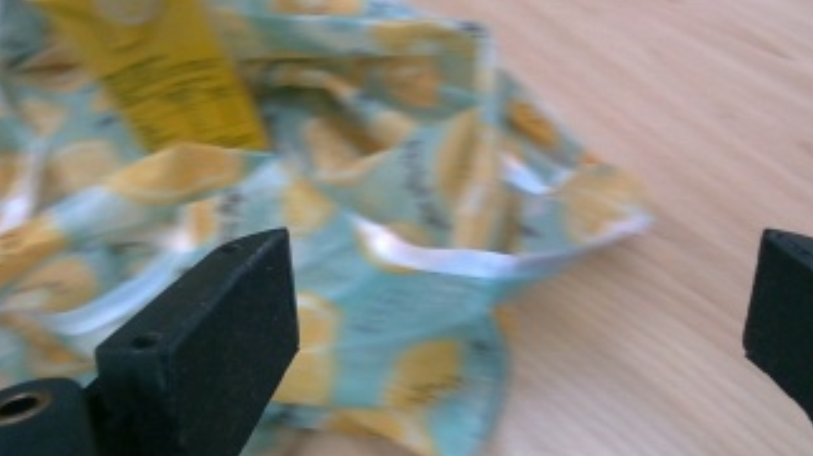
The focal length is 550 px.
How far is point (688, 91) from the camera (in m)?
0.277
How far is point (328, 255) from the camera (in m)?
0.174
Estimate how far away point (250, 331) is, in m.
0.081
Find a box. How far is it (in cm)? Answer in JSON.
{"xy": [142, 31], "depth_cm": 16.9}
